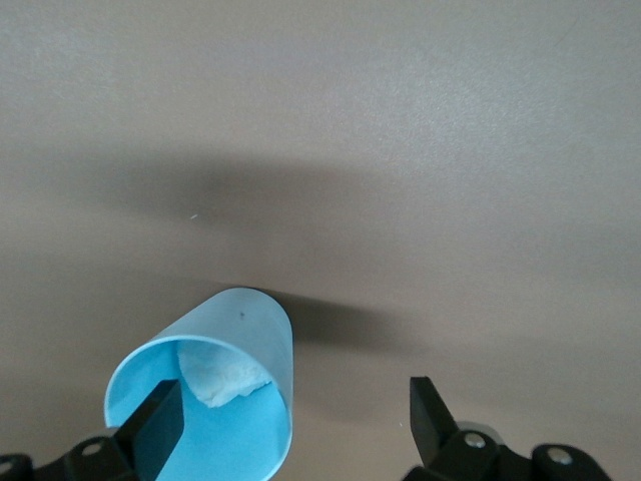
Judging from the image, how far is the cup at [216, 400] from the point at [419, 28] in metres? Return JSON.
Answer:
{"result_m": 0.223}
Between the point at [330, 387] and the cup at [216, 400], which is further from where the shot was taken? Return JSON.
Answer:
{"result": "point at [330, 387]"}
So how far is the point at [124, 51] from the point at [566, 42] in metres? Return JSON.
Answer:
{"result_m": 0.229}
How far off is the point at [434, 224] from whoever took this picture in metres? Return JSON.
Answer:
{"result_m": 0.218}
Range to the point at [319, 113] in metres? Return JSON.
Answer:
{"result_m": 0.208}
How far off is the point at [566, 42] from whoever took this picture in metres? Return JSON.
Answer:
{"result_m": 0.192}
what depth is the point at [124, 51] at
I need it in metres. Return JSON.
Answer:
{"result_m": 0.207}
